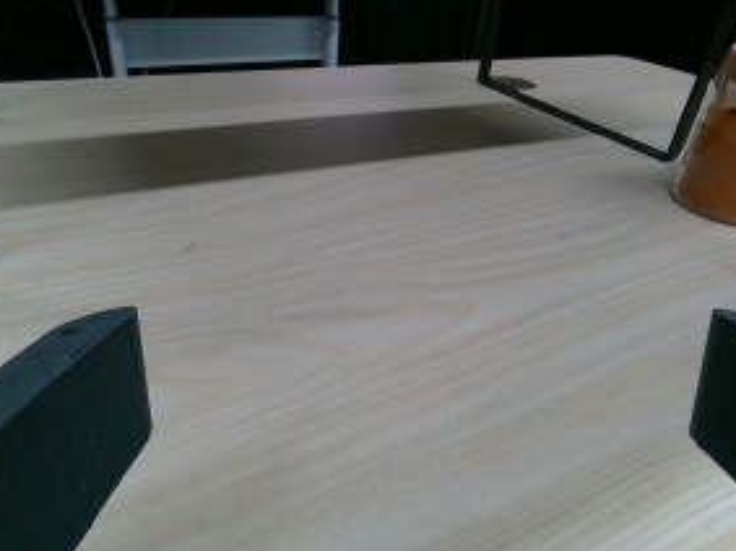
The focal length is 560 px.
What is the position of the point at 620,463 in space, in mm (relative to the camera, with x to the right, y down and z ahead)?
(83, 62, 185)

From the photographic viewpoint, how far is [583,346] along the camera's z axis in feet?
0.779

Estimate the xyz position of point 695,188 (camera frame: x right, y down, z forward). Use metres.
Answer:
(0.212, -0.056, 0.364)

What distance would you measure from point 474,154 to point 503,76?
0.964 feet

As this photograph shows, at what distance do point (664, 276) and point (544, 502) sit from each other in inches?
6.80

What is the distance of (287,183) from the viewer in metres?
0.363

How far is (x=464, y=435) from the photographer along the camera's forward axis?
0.626 ft

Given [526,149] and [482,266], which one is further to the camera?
[526,149]

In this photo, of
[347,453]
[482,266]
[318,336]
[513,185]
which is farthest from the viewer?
[513,185]

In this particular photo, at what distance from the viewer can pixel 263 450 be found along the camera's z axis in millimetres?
179

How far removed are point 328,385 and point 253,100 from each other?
1.257 ft

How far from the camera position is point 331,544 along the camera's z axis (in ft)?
0.502

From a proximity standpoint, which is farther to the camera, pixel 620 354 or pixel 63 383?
pixel 620 354

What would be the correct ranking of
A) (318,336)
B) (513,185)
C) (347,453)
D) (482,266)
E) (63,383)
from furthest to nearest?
(513,185)
(482,266)
(318,336)
(347,453)
(63,383)

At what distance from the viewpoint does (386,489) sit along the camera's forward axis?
17.0cm

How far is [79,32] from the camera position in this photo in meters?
1.905

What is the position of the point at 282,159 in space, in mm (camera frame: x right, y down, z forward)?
(-60, -81, 395)

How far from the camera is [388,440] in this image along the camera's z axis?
0.186 m

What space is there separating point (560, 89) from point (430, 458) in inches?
22.29

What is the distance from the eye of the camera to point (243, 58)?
199.0 centimetres

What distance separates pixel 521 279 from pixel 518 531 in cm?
14.4

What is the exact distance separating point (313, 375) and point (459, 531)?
78 mm

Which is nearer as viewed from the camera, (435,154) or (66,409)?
(66,409)
